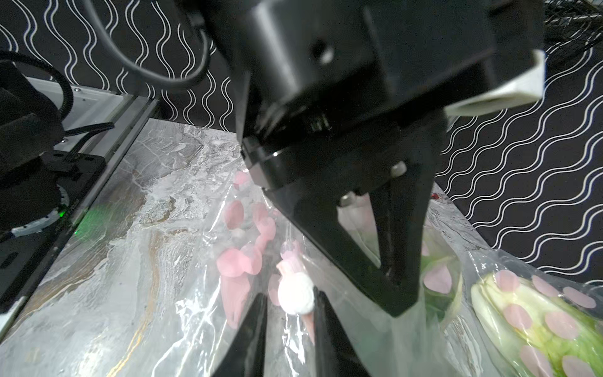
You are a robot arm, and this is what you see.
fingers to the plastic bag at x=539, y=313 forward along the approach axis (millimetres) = 104
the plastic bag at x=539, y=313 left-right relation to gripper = right
